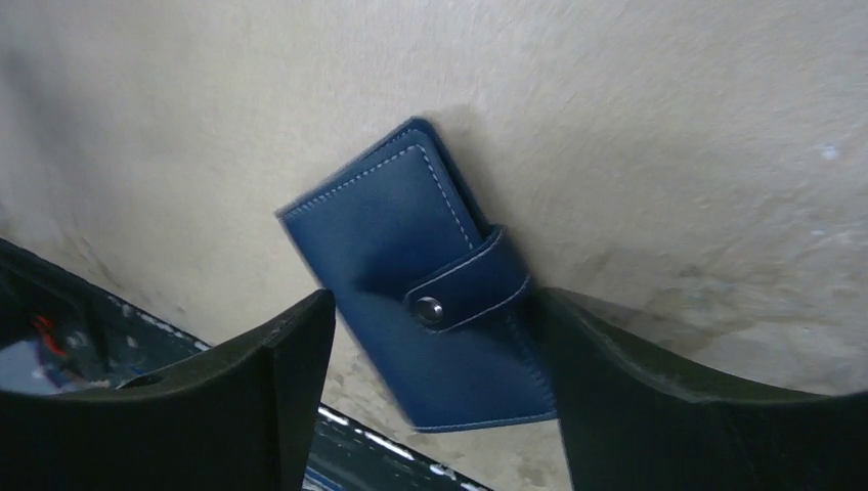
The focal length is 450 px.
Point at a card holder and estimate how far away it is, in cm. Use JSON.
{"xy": [420, 268], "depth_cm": 15.0}
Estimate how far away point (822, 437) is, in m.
0.04
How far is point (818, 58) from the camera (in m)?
0.10
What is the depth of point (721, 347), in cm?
13.0
